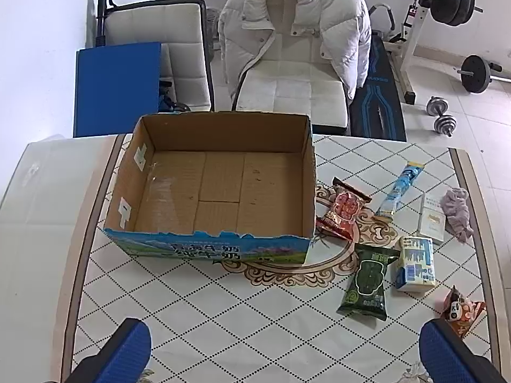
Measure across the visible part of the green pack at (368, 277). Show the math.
Real span ≈ 11.5 cm
Opposite edges: (362, 314), (375, 246)
Span in pixels = √((375 − 362)² + (314 − 246)²) = 69 px
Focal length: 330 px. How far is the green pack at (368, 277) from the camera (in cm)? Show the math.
Distance from the camera = focal length × real span ÷ span in pixels = 330 × 11.5 ÷ 69 = 55.0 cm
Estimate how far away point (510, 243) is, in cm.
139.0
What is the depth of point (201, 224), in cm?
57.8
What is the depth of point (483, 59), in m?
1.731
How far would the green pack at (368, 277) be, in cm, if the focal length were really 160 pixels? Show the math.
Distance from the camera = focal length × real span ÷ span in pixels = 160 × 11.5 ÷ 69 = 26.7 cm
